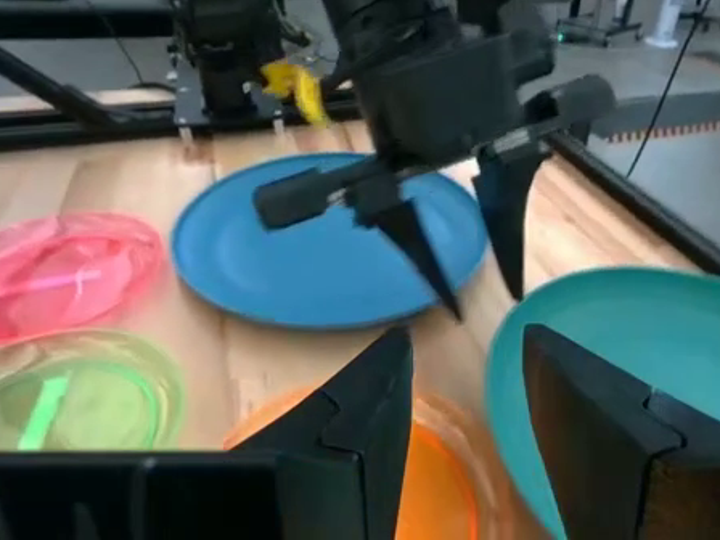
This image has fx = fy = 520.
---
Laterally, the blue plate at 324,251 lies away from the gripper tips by 3.7 inches to the left.
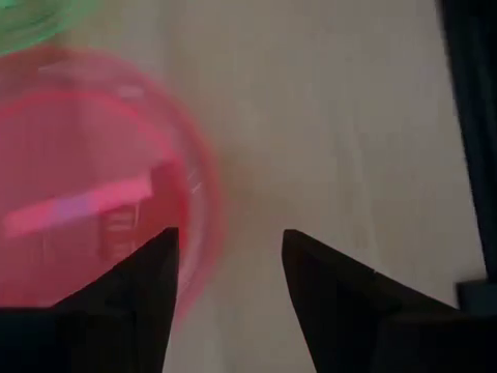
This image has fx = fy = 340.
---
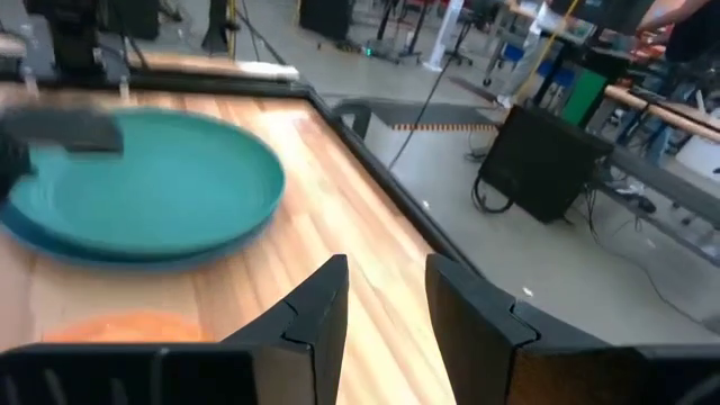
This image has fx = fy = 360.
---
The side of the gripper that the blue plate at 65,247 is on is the left.
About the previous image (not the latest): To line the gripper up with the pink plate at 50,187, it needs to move 3.5 inches to the left.
